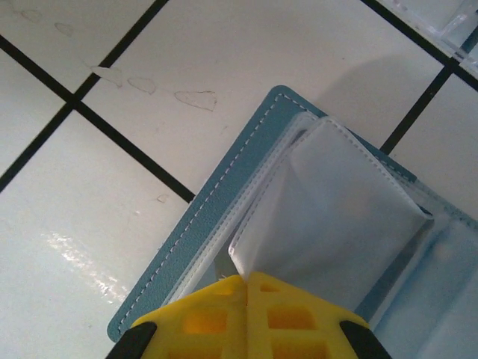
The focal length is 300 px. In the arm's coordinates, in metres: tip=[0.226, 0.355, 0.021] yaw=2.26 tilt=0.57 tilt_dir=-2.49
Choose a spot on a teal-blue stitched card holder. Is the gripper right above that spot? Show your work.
Teal-blue stitched card holder: at (187, 239)
Spot straight below the gripper: (244, 284)
Offset right in the image ≈ -0.019 m
Offset up in the image ≈ 0.017 m
Image right, in the arm's axes = (cos(yaw), sin(yaw)) = (cos(2.26), sin(2.26)) = (-0.636, 0.772)
Image up, in the arm's axes = (-sin(yaw), cos(yaw)) = (-0.772, -0.636)
Move = offset right * image right + offset up * image up = -0.019 * (-0.636, 0.772) + 0.017 * (-0.772, -0.636) = (-0.001, -0.025) m
New position = tip + move = (0.226, 0.355) + (-0.001, -0.025) = (0.225, 0.330) m
Distance to move = sqrt((-0.001)^2 + (-0.025)^2) = 0.025 m
Lined up (within 0.02 m)? 0.025 >= 0.02, so no
